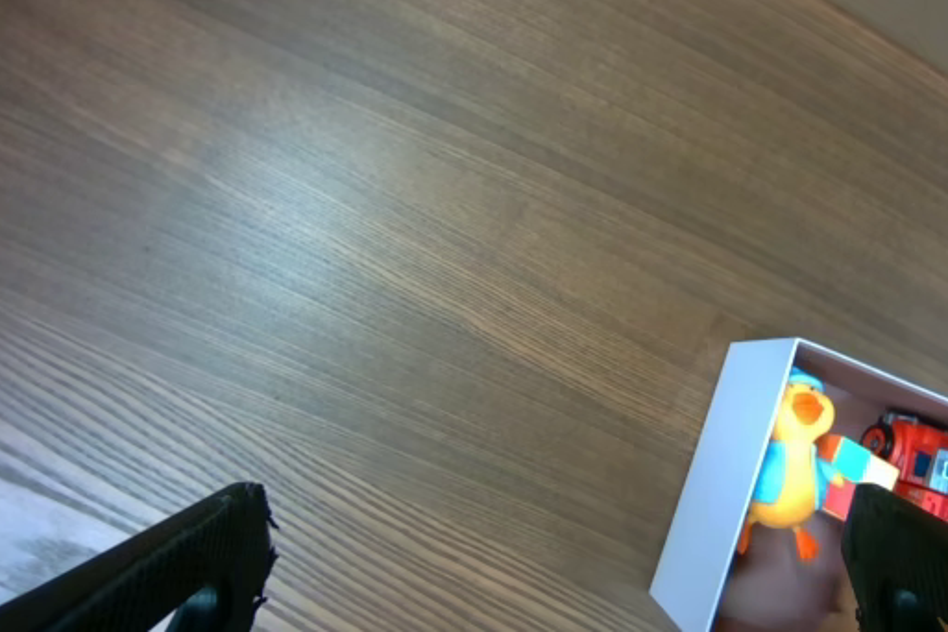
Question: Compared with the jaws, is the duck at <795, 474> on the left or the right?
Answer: I'm going with right.

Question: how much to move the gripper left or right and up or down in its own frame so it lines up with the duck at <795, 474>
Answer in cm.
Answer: The alignment correction needed for the duck at <795, 474> in gripper coordinates is 14.6 cm right and 18.7 cm down.

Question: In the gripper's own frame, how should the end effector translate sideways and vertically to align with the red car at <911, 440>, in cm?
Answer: The gripper should go 24.5 cm right and 19.8 cm down.

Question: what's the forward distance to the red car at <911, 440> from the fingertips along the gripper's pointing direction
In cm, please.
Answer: Something like 26.0 cm.

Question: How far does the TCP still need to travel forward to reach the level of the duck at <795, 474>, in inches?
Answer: 8.5 in or so.

